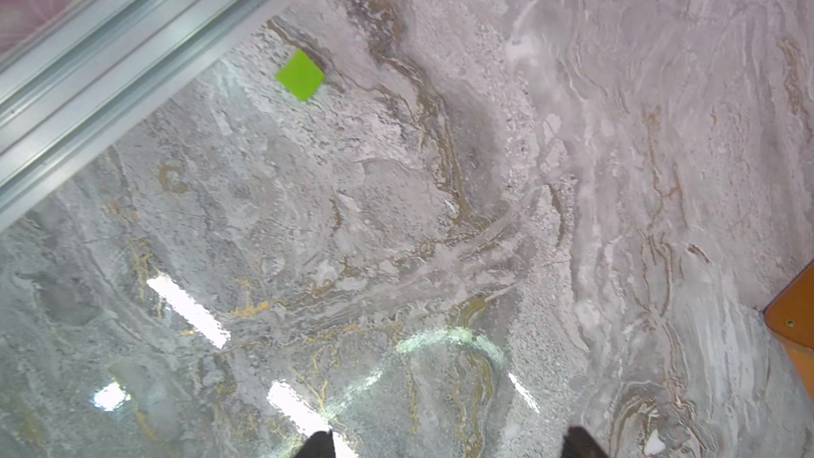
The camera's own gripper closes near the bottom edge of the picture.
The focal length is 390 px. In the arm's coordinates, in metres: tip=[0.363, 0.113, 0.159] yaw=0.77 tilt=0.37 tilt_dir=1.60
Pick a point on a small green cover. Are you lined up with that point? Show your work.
Small green cover: at (299, 75)
Where the gripper would land: (389, 266)
Offset right in the image ~ -0.040 m
Offset up in the image ~ 0.098 m
Image right, in the arm's axes = (cos(yaw), sin(yaw)) = (cos(0.77), sin(0.77)) = (0.718, 0.696)
Image up, in the arm's axes = (-sin(yaw), cos(yaw)) = (-0.696, 0.718)
Move = offset right * image right + offset up * image up = -0.040 * (0.718, 0.696) + 0.098 * (-0.696, 0.718) = (-0.097, 0.043) m
New position = tip + move = (0.363, 0.113) + (-0.097, 0.043) = (0.266, 0.156) m
Distance to move = sqrt((-0.097)**2 + 0.043**2) = 0.106 m
Lined up (within 0.02 m)? 0.106 >= 0.02, so no
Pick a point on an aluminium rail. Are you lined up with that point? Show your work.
Aluminium rail: at (75, 61)
Where the gripper would land: (389, 266)
Offset right in the image ~ -0.143 m
Offset up in the image ~ 0.104 m
Image right, in the arm's axes = (cos(yaw), sin(yaw)) = (cos(0.77), sin(0.77)) = (0.718, 0.696)
Image up, in the arm's axes = (-sin(yaw), cos(yaw)) = (-0.696, 0.718)
Move = offset right * image right + offset up * image up = -0.143 * (0.718, 0.696) + 0.104 * (-0.696, 0.718) = (-0.175, -0.025) m
New position = tip + move = (0.363, 0.113) + (-0.175, -0.025) = (0.188, 0.088) m
Distance to move = sqrt((-0.175)**2 + (-0.025)**2) = 0.177 m
Lined up (within 0.02 m)? 0.177 >= 0.02, so no
